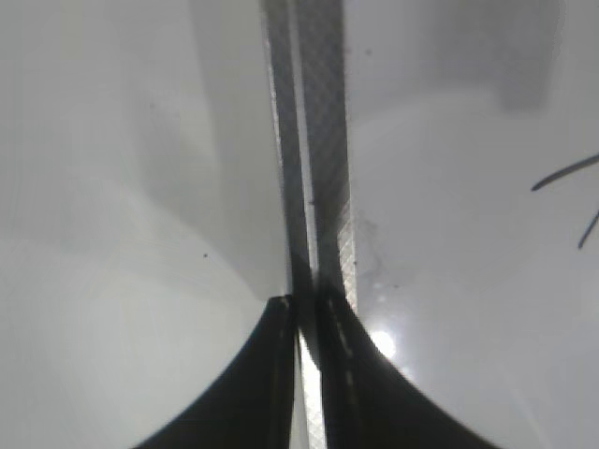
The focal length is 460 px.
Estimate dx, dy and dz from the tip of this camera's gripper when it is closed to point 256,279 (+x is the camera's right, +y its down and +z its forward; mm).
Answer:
(-14, -17, 3)

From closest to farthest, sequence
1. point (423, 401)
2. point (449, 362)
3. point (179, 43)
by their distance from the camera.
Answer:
point (423, 401), point (179, 43), point (449, 362)

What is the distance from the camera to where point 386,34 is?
9.8 cm

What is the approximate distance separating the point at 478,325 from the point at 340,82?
0.079 meters

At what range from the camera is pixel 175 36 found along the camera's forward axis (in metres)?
0.099

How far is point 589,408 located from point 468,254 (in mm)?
75

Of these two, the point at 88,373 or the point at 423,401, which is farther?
the point at 88,373

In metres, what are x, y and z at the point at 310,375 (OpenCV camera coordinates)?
(0.003, 0.049, 0.135)

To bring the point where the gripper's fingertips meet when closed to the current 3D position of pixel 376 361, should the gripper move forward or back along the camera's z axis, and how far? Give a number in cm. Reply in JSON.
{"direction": "back", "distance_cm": 3.4}

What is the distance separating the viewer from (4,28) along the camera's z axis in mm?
97

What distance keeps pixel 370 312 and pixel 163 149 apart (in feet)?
0.228

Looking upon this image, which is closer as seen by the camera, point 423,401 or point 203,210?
point 423,401

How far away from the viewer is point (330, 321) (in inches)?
3.97

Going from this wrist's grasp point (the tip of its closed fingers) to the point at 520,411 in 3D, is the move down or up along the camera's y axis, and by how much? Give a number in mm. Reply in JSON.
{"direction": "down", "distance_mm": 28}

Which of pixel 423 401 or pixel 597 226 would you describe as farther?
pixel 597 226

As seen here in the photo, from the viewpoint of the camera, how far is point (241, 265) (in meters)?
0.121

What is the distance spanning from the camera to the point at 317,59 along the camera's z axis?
10.0 cm

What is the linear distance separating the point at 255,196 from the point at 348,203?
0.023 m

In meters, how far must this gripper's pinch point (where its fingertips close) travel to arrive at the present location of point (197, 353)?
0.034

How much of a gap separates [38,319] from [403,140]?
0.107 meters

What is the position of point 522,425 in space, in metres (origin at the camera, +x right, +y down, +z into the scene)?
(0.071, 0.069, 0.148)

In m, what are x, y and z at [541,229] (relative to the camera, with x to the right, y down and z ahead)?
(0.061, 0.005, 0.118)

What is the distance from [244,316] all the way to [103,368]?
0.144 feet

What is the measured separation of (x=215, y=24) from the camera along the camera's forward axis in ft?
0.322

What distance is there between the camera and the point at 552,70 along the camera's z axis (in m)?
0.103

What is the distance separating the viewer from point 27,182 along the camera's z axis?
11.0 centimetres

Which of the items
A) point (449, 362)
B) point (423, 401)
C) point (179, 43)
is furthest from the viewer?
point (449, 362)
